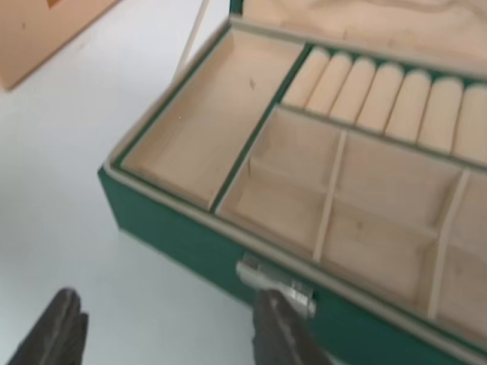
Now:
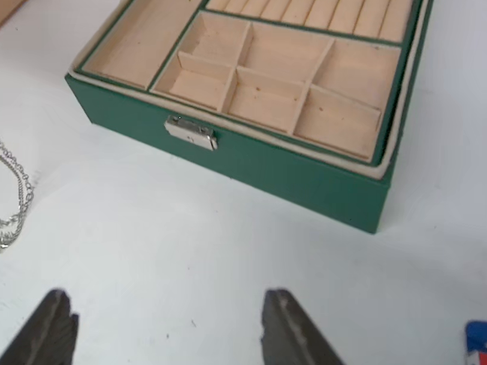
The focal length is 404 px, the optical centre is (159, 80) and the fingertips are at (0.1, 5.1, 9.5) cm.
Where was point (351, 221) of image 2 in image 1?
out of view
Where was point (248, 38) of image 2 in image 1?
[342, 152]
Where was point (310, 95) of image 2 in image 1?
[448, 254]
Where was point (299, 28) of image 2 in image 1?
[412, 147]
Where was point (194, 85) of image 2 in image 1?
[270, 205]
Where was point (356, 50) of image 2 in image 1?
out of view
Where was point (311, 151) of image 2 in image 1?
[481, 360]
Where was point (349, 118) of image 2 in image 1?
out of view
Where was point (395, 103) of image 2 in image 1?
out of view
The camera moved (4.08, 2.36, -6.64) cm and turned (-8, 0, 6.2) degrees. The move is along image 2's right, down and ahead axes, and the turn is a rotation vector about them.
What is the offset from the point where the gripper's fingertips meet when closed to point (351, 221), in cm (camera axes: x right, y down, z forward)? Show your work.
Same point in image 1: out of view, so can't triangulate
Depth by eye ≈ 24.7 cm
Right of the camera ≈ 11.7 cm
Down from the camera ≈ 8.1 cm
Offset = (right, down, depth) − fingertips = (11.7, 8.1, 24.7) − (0.1, 5.1, 9.5) = (11.6, 3.0, 15.2) cm
Between the fingers? no
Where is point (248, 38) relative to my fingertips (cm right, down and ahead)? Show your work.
Same point in image 1: (342, 152)
Lens distortion: small
With the camera's turn undone = (342, 152) rotated by (8, 0, -6.2) degrees = (343, 75)
Parallax in x = 343 − 248 = 95 px
Pixels from centre = 343 − 159 = 184 px
Depth = (focal length × move right − pixels from centre × move ahead) ÷ parallax = (404 × 4.08 − 184 × (-6.64)) ÷ 95 = (1648.32 − (-1221.76)) ÷ 95 = 2870.08 ÷ 95 = 30.2 cm
Right of the camera = (x − centre x) × depth ÷ focal length = (248 − 159) × 30.2 ÷ 404 = 6.7 cm
Down from the camera = (y − centre y) × depth ÷ focal length = (38 − 80) × 30.2 ÷ 404 = -3.1 cm
Offset = (right, down, depth) − fingertips = (6.7, -3.1, 30.2) − (0.1, 5.1, 9.5) = (6.6, -8.2, 20.7) cm
Between the fingers? no
